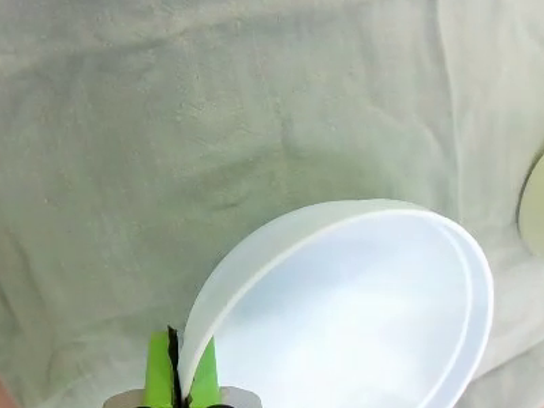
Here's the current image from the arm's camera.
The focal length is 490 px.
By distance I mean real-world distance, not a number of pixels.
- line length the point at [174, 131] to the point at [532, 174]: 17 centimeters
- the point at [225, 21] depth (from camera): 15 centimeters
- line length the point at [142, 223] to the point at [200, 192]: 2 centimeters
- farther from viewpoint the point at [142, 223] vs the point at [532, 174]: The point at [532, 174]
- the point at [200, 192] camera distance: 17 centimeters
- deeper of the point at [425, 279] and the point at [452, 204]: The point at [452, 204]
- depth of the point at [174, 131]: 16 centimeters
